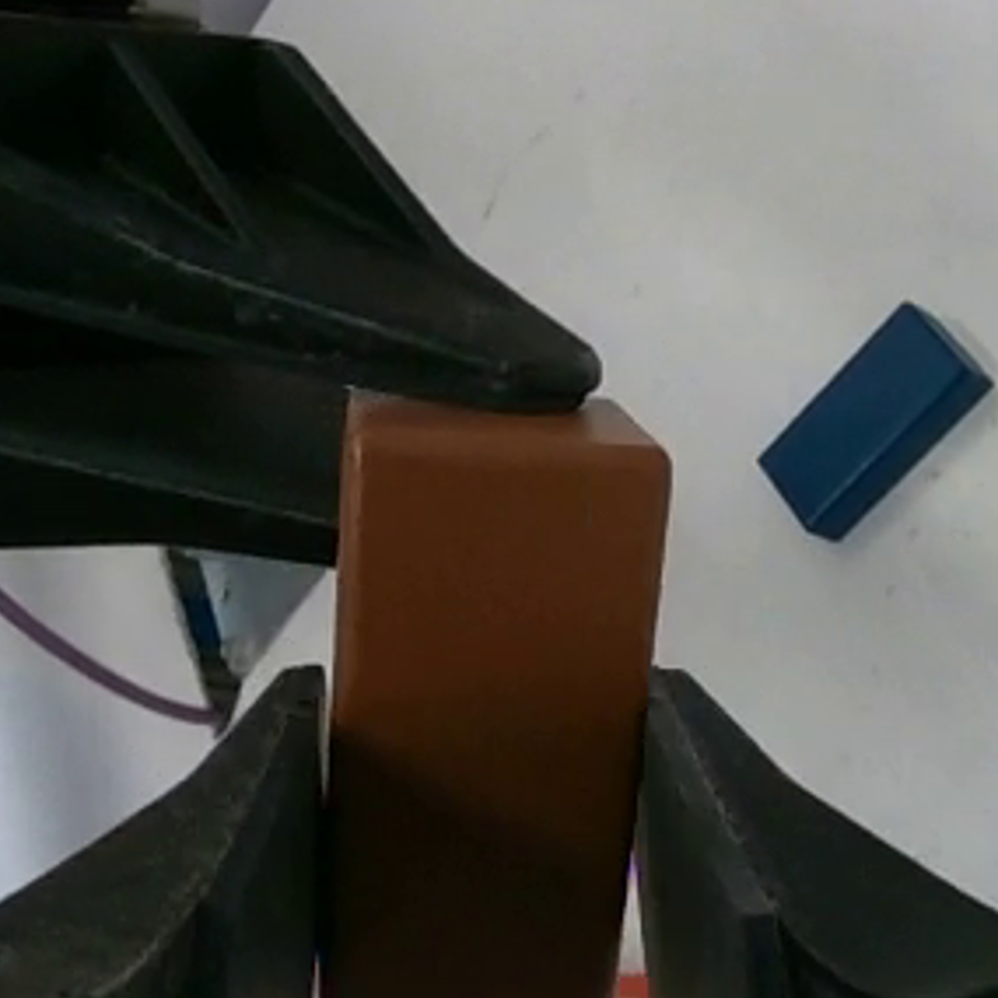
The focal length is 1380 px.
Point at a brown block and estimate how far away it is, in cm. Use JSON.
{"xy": [499, 534], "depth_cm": 12.6}
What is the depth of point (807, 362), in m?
0.389
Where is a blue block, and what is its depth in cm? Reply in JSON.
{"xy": [912, 383], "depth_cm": 34.6}
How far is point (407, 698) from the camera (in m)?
0.128
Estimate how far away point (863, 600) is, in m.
0.356
